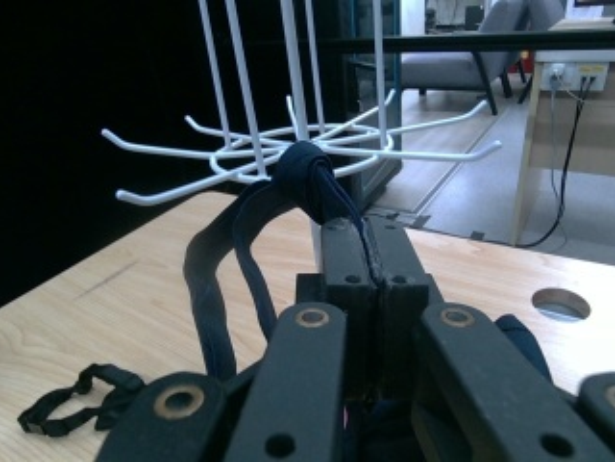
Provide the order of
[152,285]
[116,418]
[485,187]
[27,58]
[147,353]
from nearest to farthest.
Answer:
[116,418], [147,353], [152,285], [27,58], [485,187]

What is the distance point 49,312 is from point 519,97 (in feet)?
11.927

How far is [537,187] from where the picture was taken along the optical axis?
5.257ft

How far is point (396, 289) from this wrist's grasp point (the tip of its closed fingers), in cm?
3.4

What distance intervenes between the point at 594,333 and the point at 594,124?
3.770ft

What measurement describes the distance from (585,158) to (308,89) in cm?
91.8

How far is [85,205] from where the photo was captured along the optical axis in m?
1.192

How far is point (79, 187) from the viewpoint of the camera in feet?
3.831

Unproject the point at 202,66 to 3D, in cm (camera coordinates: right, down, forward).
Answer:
(-36.4, -57.4, 147.1)

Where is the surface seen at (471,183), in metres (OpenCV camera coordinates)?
(0.819, -0.234, 2.042)

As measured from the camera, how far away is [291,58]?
0.698 ft

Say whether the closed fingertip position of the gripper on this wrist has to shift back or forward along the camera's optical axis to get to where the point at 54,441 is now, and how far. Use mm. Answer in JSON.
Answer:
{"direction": "forward", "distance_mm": 215}

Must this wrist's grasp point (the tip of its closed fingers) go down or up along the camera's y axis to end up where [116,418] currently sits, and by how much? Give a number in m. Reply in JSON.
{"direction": "down", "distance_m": 0.140}

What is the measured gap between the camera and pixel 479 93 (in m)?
3.340

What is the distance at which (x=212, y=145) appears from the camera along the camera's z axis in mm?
1597

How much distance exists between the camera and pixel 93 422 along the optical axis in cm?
33.8

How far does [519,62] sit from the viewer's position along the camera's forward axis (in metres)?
3.653

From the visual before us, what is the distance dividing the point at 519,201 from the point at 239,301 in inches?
52.24

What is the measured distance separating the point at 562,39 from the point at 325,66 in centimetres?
74.8

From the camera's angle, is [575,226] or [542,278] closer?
[542,278]

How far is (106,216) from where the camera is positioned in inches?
49.57

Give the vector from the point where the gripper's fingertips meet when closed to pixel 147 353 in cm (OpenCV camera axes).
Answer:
(-16.4, 10.8, 28.5)

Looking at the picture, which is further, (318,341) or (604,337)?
(604,337)

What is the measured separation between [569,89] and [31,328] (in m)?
1.411

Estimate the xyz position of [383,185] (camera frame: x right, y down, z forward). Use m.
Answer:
(0.378, -0.224, 2.060)

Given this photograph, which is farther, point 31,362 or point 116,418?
point 31,362

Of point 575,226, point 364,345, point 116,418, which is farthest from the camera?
point 575,226
